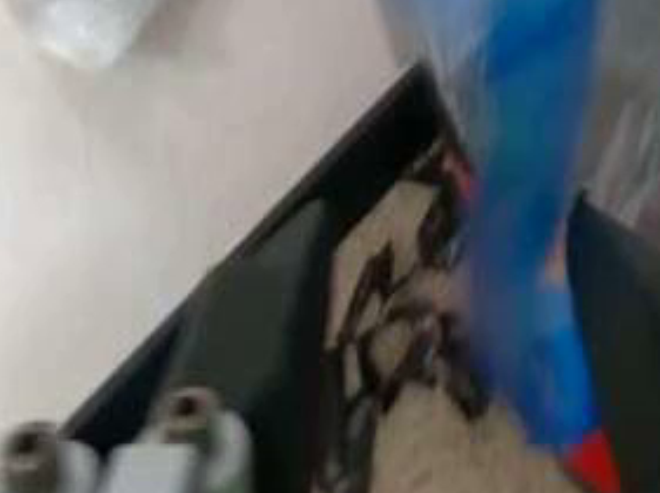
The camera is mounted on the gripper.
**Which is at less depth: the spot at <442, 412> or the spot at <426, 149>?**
The spot at <442, 412>.

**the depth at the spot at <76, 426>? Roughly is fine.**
487 millimeters.

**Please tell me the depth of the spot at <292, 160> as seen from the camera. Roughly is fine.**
522 millimeters.

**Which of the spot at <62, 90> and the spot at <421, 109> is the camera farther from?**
The spot at <421, 109>.

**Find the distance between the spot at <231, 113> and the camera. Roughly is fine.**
488 millimeters.

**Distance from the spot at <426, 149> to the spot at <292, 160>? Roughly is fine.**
116 millimeters.

